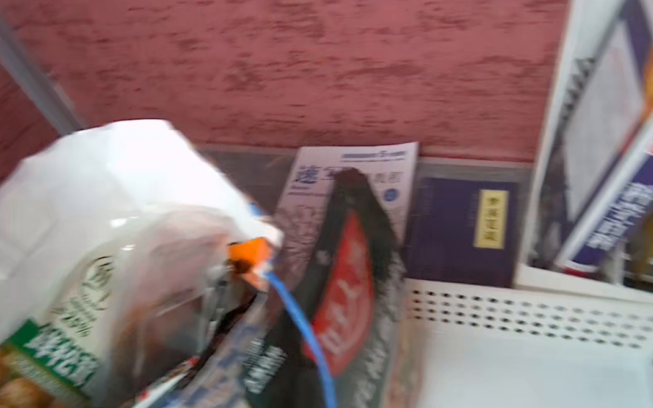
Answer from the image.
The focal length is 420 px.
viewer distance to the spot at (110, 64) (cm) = 75.0
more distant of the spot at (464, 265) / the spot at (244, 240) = spot at (464, 265)
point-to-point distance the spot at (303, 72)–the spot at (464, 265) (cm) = 34.6
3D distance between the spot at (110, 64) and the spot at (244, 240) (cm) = 54.3
